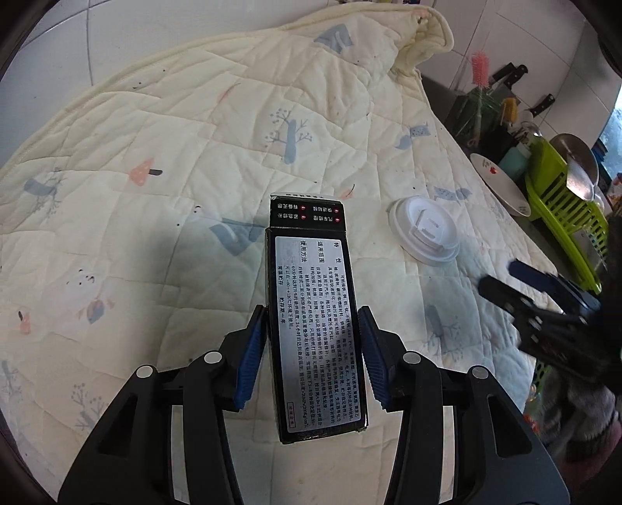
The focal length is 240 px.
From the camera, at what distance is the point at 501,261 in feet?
0.856

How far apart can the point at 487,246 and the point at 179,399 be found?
360 mm

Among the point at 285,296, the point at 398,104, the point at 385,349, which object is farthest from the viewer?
the point at 398,104

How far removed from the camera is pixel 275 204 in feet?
0.423

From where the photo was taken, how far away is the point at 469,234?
271mm

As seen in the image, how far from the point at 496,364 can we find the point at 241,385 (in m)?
0.252

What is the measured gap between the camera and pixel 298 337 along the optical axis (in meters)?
0.103

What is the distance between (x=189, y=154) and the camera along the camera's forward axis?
0.191m

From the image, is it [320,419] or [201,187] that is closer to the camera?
[320,419]

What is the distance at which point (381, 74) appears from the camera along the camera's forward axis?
239mm

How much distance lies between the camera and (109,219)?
15.6cm

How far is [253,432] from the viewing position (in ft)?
0.394

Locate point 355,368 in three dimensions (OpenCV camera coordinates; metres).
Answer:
(0.020, 0.055, 0.102)

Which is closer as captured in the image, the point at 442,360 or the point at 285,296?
the point at 285,296

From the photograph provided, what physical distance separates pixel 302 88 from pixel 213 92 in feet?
0.312

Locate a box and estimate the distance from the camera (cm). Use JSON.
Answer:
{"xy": [316, 323], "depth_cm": 10.8}

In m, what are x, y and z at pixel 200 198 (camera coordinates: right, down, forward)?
(-0.101, -0.047, 0.195)

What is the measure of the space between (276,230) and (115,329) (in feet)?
0.496
